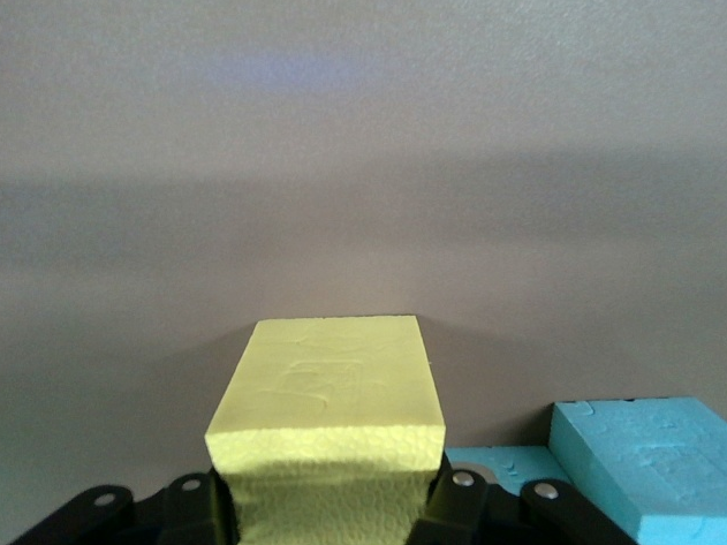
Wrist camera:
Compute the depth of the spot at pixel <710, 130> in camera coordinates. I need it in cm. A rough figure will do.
15 cm
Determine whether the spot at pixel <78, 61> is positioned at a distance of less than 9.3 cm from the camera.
no
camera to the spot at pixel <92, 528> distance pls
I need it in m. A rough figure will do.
0.10 m
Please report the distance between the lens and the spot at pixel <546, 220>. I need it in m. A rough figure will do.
0.16 m
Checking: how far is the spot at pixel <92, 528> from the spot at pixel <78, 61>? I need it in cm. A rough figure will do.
13 cm
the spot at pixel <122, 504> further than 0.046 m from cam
yes
